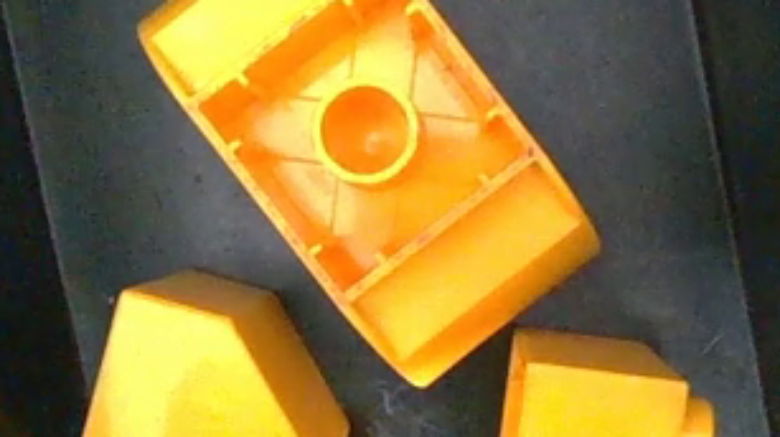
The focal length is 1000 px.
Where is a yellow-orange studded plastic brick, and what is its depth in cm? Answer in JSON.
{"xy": [303, 52], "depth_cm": 12.5}
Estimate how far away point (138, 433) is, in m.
0.12
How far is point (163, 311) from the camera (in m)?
0.12
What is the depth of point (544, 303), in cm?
14.7
